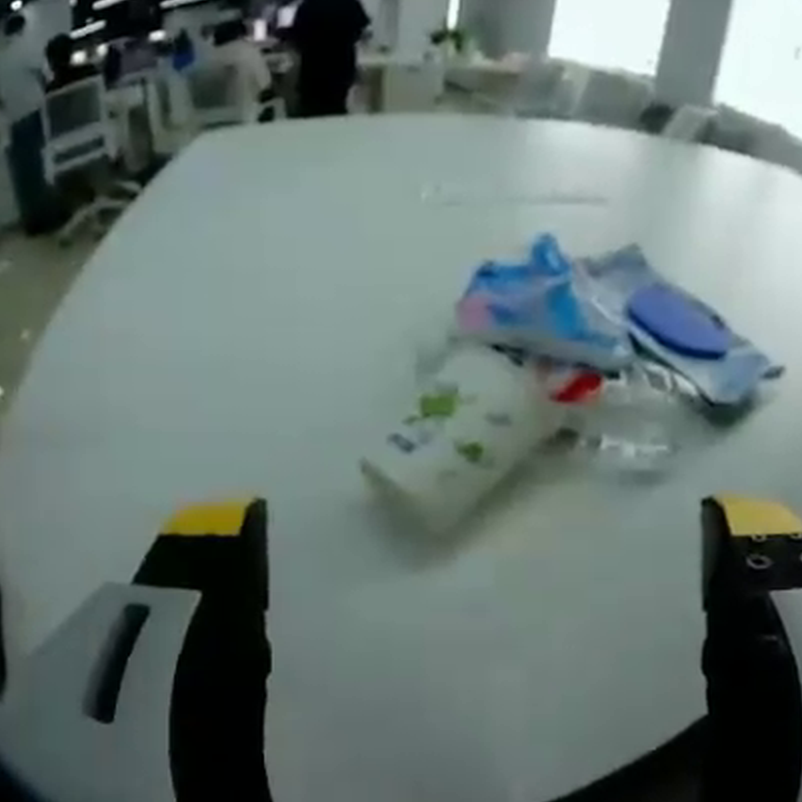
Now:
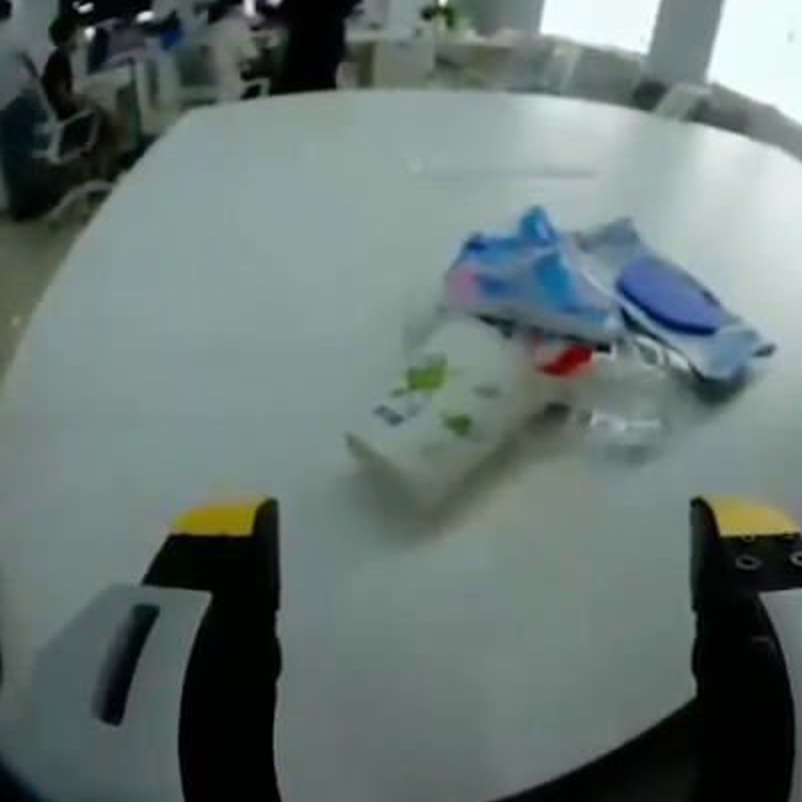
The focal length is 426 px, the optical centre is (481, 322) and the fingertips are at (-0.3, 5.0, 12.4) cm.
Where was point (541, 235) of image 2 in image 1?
[551, 264]
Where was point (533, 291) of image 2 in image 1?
[543, 319]
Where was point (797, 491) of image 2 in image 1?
out of view
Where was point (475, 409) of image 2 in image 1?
[486, 436]
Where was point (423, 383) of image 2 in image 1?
[435, 410]
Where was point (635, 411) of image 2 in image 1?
[644, 435]
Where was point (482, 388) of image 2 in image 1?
[494, 415]
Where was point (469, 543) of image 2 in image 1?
[479, 565]
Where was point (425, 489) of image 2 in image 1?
[437, 513]
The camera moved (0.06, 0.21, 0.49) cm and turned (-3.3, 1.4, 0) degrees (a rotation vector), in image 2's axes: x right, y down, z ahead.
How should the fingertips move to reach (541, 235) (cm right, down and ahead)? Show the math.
In image 1: (551, 264)
Lens distortion: small
Without the rotation = (551, 264) rotated by (3.3, -1.4, 0) degrees = (541, 239)
Disparity in y = 239 - 235 = 4 px, too small to triangulate
Depth by eye ≈ 30.0 cm
Right of the camera ≈ 4.3 cm
Down from the camera ≈ -6.3 cm
Offset = (right, down, depth) - fingertips = (4.3, -6.3, 30.0) - (-0.3, 5.0, 12.4) = (4.6, -11.3, 17.6) cm
If I closed now, would that point be between the fingertips? no
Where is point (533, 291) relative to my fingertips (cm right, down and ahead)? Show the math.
In image 1: (543, 319)
Lens distortion: small
Without the rotation = (543, 319) rotated by (3.3, -1.4, 0) degrees = (533, 294)
Disparity in y = 294 - 291 = 3 px, too small to triangulate
Depth by eye ≈ 23.0 cm
Right of the camera = (x - centre x) * depth / focal length = (533 - 481) * 23.0 / 426 = 2.8 cm
Down from the camera = (y - centre y) * depth / focal length = (291 - 322) * 23.0 / 426 = -1.7 cm
Offset = (right, down, depth) - fingertips = (2.8, -1.7, 23.0) - (-0.3, 5.0, 12.4) = (3.1, -6.7, 10.6) cm
If I closed now, would that point be between the fingertips? no
